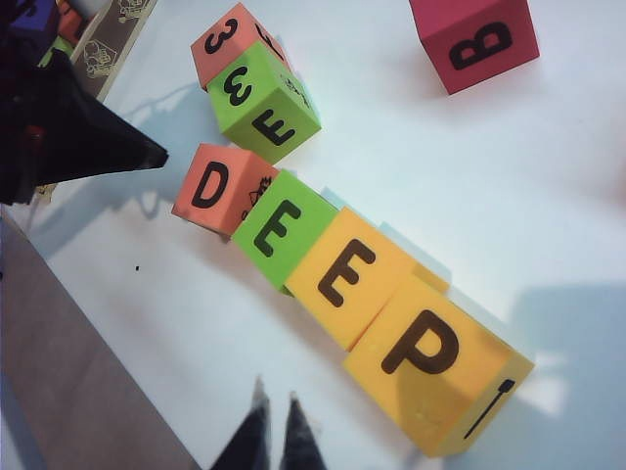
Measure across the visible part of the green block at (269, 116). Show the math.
Real size ≈ 7.1 cm
Opposite edges: (226, 67), (296, 147)
Size in the image = √((296 − 226)² + (147 − 67)²) = 106 px
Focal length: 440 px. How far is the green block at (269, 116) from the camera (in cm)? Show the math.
Distance from the camera = focal length × real size / size in the image = 440 × 7.1 / 106 = 29.5 cm
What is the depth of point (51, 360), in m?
1.81
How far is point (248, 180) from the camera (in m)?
0.27
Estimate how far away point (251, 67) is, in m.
0.29
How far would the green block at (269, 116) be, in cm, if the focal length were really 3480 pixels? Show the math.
Distance from the camera = focal length × real size / size in the image = 3480 × 7.1 / 106 = 233.1 cm
